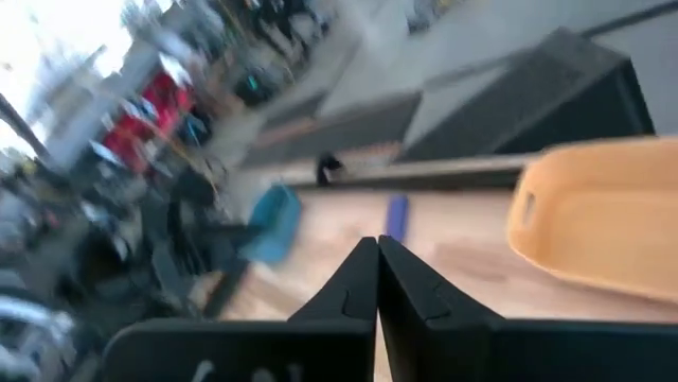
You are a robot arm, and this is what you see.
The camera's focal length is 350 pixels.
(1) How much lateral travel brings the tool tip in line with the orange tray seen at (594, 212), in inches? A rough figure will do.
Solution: right 8
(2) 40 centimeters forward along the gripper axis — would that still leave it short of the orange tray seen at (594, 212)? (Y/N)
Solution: N
